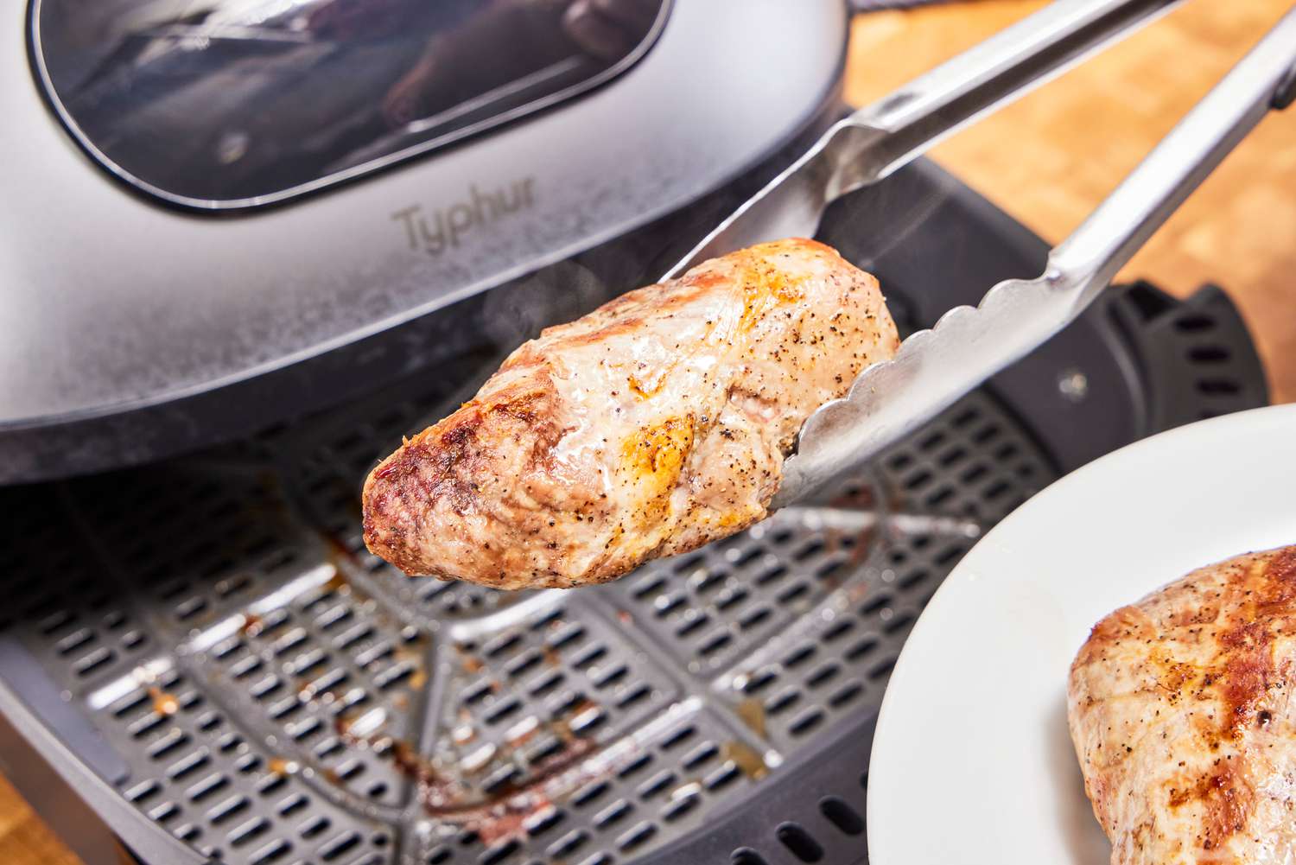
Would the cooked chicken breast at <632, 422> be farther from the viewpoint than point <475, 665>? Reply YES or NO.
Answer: NO
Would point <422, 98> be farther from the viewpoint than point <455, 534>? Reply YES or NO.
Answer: YES
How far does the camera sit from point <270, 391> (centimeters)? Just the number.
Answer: 57.2
